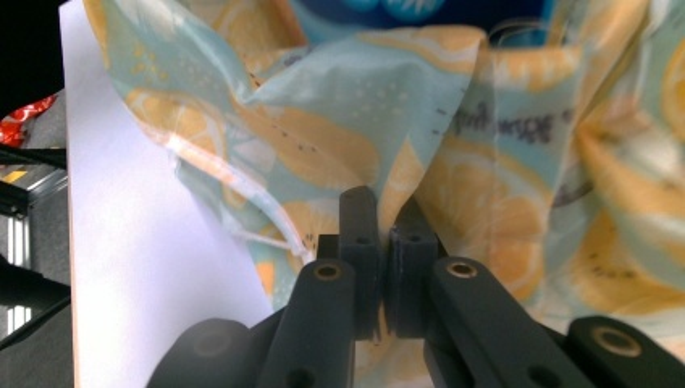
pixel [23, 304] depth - 43 centimeters
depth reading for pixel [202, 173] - 18 centimeters
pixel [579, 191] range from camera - 10 centimeters
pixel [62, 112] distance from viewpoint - 139 centimeters
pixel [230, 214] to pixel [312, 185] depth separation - 5 centimeters
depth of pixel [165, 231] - 19 centimeters
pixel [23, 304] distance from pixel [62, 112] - 128 centimeters
